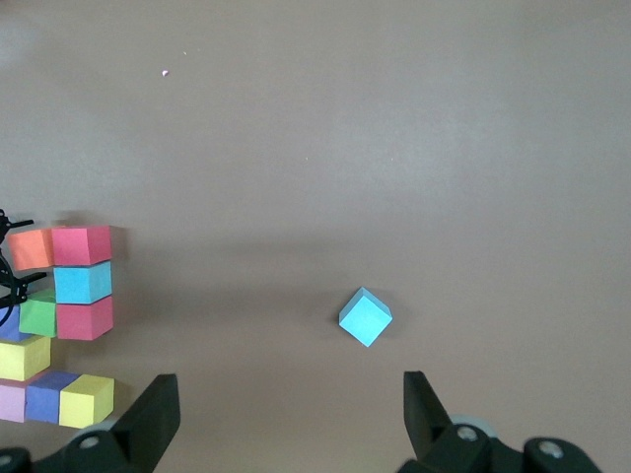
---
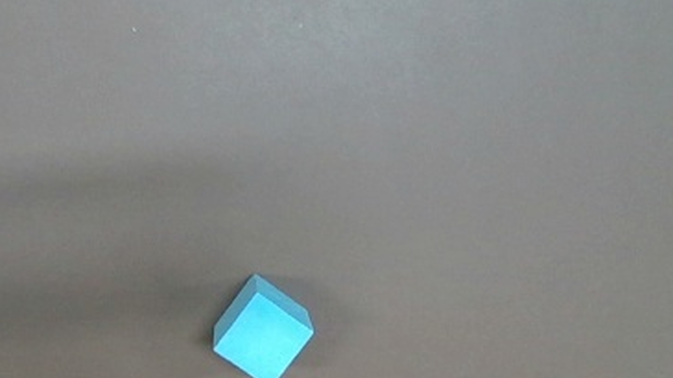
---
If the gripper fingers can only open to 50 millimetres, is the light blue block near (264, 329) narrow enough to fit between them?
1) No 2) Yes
1)

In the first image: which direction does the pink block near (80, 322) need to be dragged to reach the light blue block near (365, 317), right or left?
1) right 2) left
1)

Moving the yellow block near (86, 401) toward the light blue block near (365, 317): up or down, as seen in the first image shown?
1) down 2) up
2)

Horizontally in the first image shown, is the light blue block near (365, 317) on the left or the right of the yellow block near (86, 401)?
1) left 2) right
2)

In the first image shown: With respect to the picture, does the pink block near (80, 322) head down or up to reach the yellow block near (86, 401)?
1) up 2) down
2)

